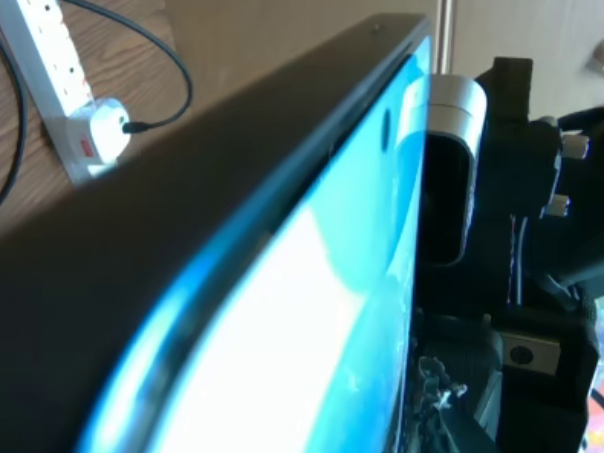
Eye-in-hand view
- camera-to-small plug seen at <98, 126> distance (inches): 18
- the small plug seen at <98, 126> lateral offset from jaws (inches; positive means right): -9
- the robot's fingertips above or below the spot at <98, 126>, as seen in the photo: below
